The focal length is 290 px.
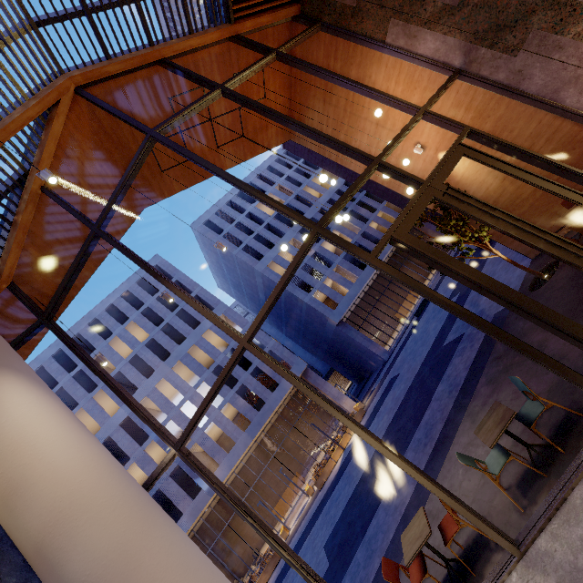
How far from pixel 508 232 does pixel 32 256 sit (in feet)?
32.9

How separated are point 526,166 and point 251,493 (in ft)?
111

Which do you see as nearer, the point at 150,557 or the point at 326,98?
the point at 150,557

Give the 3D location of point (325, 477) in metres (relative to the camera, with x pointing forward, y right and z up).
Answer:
(20.09, 2.35, -12.84)

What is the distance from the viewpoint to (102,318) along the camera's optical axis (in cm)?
2956

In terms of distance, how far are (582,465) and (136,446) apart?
94.1ft

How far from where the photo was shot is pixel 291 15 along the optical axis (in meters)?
8.10

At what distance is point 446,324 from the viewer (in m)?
15.9

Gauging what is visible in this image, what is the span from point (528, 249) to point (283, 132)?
940cm

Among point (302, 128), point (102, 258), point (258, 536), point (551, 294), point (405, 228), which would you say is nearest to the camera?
point (405, 228)

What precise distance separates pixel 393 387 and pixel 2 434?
60.4 feet

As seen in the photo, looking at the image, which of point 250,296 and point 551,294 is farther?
point 250,296

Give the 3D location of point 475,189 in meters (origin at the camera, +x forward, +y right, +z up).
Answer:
(8.79, 5.56, 3.06)

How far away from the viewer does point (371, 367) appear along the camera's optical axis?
3281 cm

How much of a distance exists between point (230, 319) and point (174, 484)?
1442 centimetres

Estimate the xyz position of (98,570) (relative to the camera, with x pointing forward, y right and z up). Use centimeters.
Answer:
(309, -204, -296)

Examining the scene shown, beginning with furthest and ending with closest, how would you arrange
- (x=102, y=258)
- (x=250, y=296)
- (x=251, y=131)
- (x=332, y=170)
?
(x=250, y=296) → (x=332, y=170) → (x=251, y=131) → (x=102, y=258)

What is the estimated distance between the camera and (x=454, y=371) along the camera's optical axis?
35.4 feet

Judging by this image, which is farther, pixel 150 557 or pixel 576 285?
pixel 576 285

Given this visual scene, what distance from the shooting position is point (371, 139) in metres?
9.69

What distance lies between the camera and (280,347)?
28359 mm

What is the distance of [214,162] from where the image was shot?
34.3 feet

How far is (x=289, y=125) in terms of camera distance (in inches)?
240
